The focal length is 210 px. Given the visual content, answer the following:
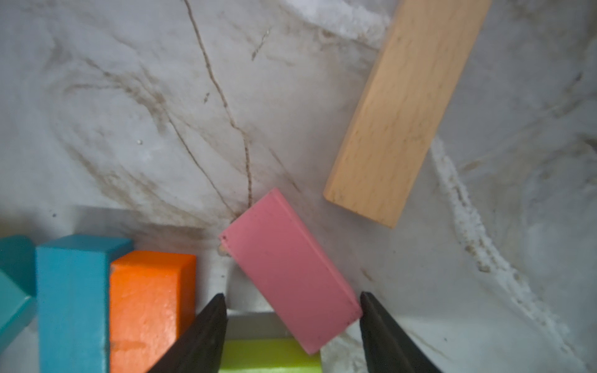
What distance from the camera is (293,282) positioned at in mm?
82

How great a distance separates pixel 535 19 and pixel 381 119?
0.08 meters

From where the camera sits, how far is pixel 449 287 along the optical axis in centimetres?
9.8

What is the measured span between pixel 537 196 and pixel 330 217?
3.71 inches

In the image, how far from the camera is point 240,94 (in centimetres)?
9.2

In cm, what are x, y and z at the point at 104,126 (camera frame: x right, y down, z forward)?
(-8.5, -2.5, 9.3)

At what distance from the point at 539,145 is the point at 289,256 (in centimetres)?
11.9

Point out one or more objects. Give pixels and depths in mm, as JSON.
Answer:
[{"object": "plain wood block", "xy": [403, 113], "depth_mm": 78}, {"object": "green block", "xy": [267, 356], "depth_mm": 91}, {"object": "pink block", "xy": [291, 277], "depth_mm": 82}]

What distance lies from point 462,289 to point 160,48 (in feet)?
0.56

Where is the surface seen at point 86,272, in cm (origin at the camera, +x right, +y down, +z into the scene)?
(-8.3, 3.3, 8.4)

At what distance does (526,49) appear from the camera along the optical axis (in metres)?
0.09

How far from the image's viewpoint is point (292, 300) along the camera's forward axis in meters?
0.08

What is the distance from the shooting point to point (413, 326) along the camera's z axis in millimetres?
100

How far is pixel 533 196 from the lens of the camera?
9.5 centimetres

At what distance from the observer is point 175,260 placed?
0.09 metres
